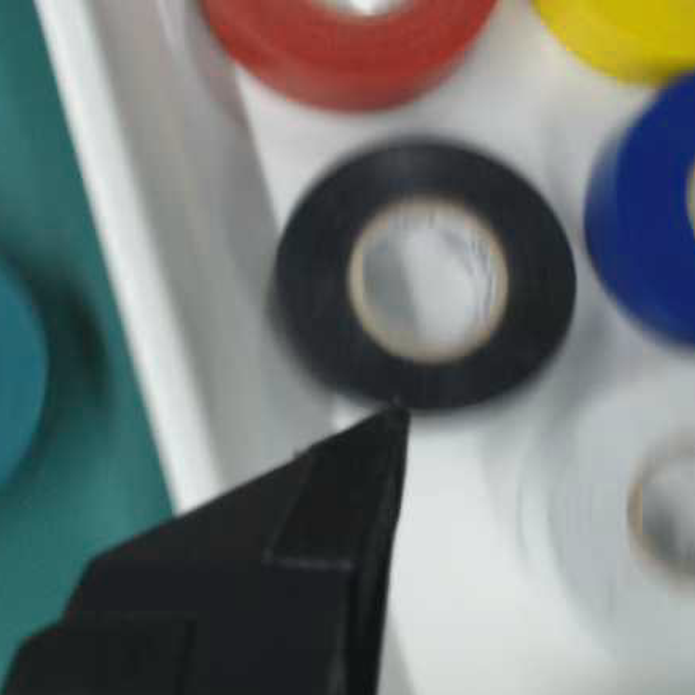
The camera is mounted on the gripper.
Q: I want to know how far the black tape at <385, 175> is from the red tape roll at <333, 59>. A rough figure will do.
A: approximately 3 cm
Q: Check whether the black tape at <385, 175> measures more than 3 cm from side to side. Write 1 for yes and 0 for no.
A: 1
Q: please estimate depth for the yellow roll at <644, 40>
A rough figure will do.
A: approximately 25 cm
